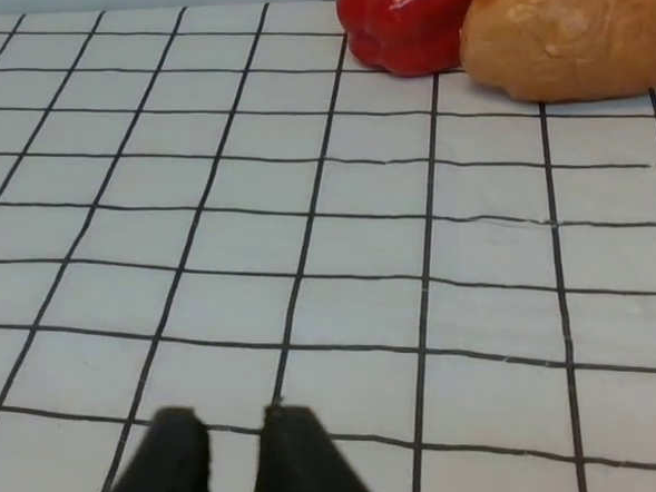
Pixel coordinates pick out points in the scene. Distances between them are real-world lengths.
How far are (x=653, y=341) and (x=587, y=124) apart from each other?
0.415 ft

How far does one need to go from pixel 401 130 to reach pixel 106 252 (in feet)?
0.455

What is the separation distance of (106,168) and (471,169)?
0.153m

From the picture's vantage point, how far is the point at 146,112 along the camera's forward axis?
45.7cm

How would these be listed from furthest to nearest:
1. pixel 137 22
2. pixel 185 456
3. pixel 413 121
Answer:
pixel 137 22 > pixel 413 121 > pixel 185 456

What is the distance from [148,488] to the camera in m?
0.093

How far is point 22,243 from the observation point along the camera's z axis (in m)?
0.388

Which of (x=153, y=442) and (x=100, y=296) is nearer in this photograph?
(x=153, y=442)

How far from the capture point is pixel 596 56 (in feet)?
1.375

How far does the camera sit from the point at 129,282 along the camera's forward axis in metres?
0.369

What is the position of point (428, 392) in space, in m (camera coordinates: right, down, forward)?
(0.031, 0.046, 0.324)

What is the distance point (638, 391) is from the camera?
322 millimetres

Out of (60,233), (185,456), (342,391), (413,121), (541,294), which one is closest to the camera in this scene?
(185,456)

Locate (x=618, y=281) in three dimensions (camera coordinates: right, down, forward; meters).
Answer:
(0.099, 0.012, 0.360)

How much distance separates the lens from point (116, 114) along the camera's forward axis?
18.05 inches

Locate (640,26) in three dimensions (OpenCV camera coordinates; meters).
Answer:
(0.123, -0.088, 0.417)

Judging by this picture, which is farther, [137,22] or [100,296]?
[137,22]

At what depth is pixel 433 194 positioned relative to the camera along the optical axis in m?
0.402

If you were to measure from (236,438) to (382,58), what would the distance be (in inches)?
8.59

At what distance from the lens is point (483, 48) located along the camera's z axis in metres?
0.430

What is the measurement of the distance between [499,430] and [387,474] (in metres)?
0.038

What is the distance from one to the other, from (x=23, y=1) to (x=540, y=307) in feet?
1.117

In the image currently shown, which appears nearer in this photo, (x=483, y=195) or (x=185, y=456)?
(x=185, y=456)
